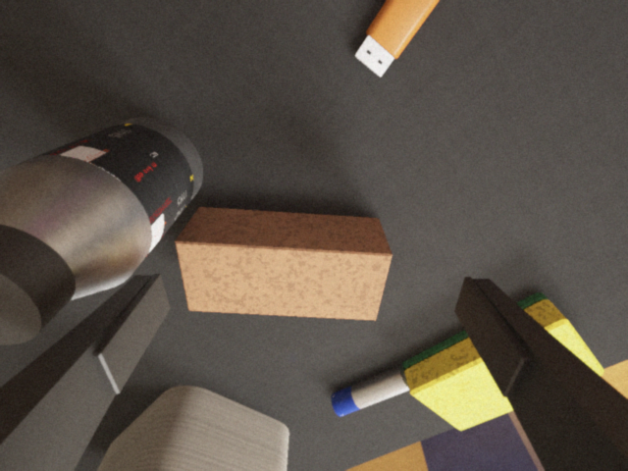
Input: Is the bottle at 87,217 nearer than 140 mm to the camera or not?
Output: yes
Input: Is the sponge at 466,377 nearer than 500 mm to the camera or not?
Output: yes
Input: Is the surface at 415,328 nearer than 400 mm to the camera or not?
Output: yes
Input: Is the battery at 370,391 nearer than 100 mm to the camera or not?
Output: no
Input: Is the surface at 279,126 nearer than 300 mm to the camera or not?
Output: yes
Input: Is the plug at 392,31 nearer than 79 mm to the camera or not?
Output: no
Input: Check which of the surface at 324,272 and the surface at 124,141 is farther from the camera.
Output: the surface at 324,272
Input: Depth estimate for the box at 284,263, please. [mm]
Output: approx. 147 mm
